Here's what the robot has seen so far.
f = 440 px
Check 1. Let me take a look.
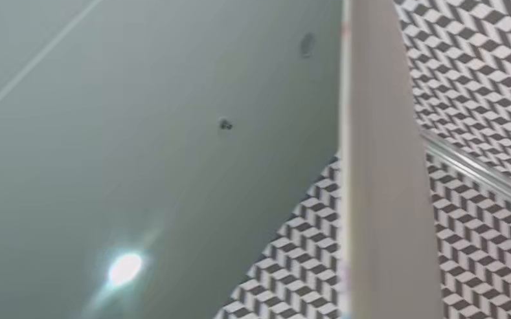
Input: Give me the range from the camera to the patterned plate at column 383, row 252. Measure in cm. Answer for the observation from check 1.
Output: 6.2
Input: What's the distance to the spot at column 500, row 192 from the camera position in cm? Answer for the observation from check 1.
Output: 76.9
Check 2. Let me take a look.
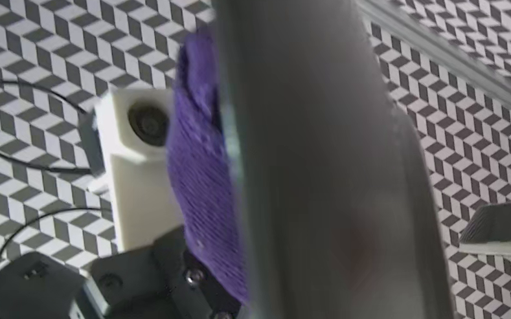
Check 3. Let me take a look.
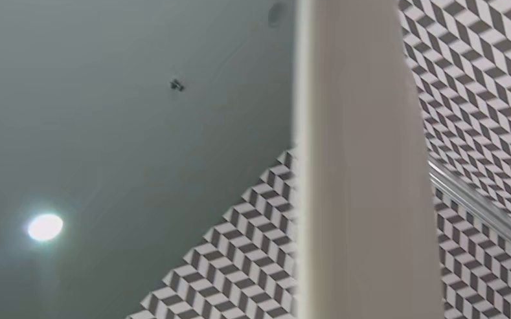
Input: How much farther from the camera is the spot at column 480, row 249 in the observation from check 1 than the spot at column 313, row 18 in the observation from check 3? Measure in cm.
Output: 67.4
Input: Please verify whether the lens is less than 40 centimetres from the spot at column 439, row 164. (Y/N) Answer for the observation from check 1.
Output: N
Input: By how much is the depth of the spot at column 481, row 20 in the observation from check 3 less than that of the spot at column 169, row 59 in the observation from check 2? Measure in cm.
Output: 26.1
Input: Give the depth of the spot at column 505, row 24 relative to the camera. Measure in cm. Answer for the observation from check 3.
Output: 46.3
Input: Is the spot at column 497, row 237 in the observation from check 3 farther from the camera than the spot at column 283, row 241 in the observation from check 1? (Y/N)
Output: N
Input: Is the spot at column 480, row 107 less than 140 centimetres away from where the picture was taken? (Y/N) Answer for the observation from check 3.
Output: Y
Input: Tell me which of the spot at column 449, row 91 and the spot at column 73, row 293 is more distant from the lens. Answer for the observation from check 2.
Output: spot at column 449, row 91
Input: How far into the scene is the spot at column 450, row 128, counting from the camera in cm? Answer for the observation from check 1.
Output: 78.8
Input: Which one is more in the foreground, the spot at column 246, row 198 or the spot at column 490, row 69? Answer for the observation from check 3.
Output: spot at column 490, row 69
